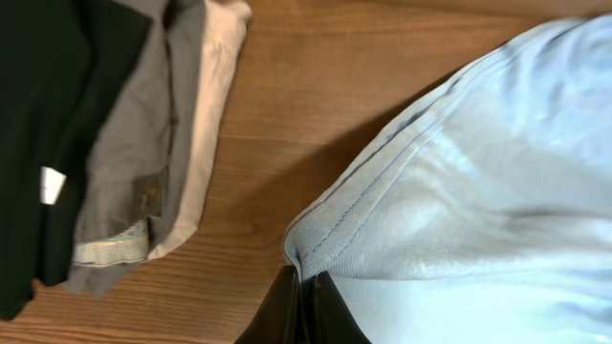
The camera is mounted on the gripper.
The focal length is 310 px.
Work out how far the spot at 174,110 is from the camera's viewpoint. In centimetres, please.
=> Around 24.7 centimetres.
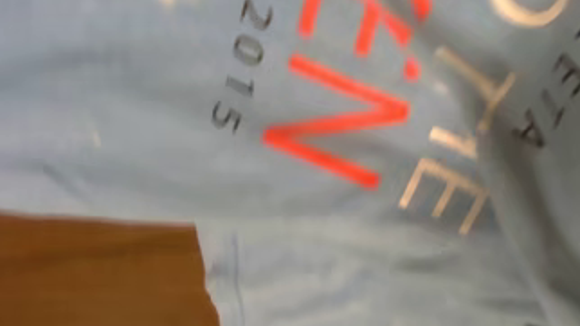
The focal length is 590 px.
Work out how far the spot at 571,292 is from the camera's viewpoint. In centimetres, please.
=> Around 23.8 centimetres.
